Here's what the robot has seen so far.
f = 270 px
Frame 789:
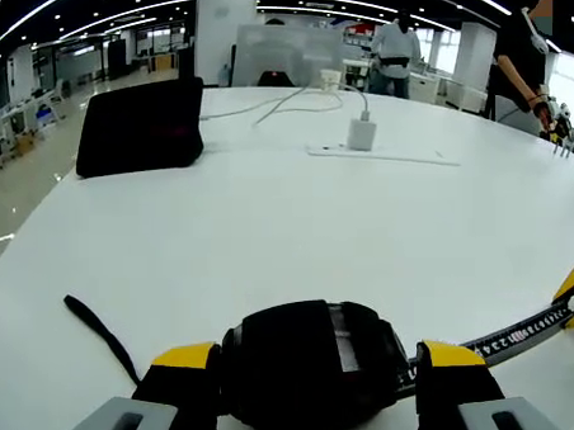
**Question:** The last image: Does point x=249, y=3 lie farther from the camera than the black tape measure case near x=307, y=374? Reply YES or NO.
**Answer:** YES

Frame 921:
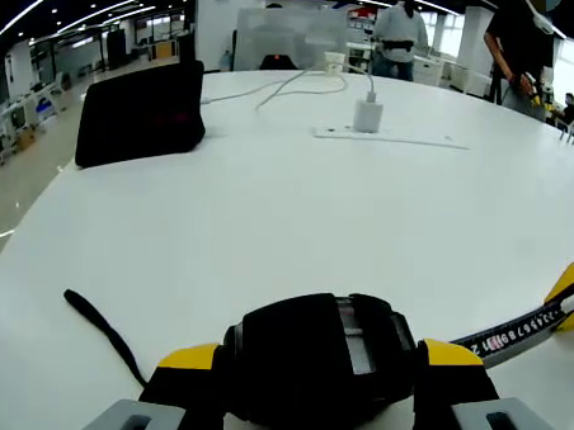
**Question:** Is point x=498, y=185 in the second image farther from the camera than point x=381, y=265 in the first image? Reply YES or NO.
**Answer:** YES

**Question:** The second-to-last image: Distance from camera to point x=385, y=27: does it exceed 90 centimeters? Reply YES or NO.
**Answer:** YES

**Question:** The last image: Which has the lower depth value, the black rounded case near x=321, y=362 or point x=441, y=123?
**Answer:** the black rounded case near x=321, y=362

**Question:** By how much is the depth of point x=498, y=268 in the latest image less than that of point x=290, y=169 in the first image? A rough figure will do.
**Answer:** 18 centimeters

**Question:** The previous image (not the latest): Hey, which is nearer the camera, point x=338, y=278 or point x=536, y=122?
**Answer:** point x=338, y=278

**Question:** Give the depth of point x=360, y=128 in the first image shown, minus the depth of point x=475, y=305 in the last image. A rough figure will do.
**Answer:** 25 centimeters

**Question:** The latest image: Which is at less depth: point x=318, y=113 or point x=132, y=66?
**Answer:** point x=318, y=113

